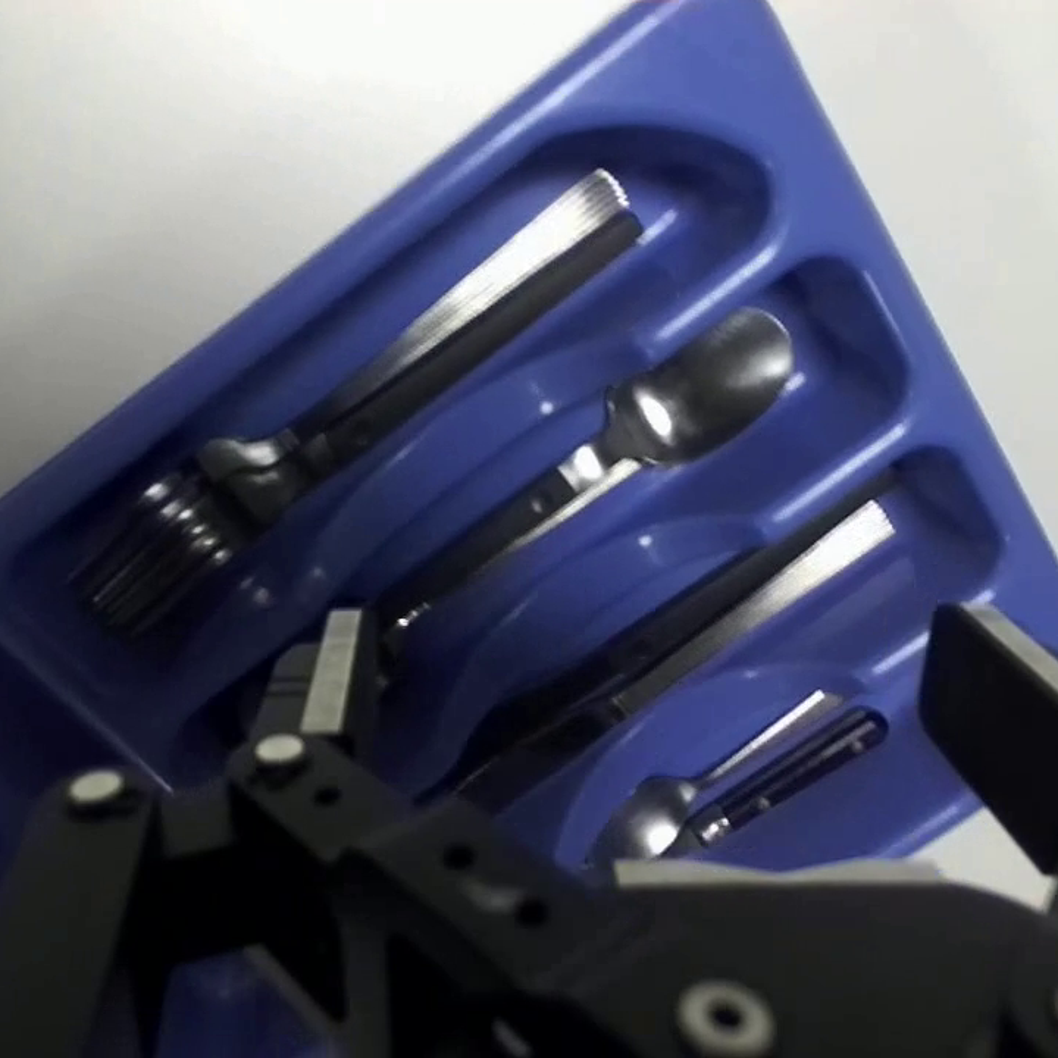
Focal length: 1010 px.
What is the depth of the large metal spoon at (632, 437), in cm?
30.8
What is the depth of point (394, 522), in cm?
31.4
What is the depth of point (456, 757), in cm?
32.6
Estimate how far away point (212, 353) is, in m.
0.258
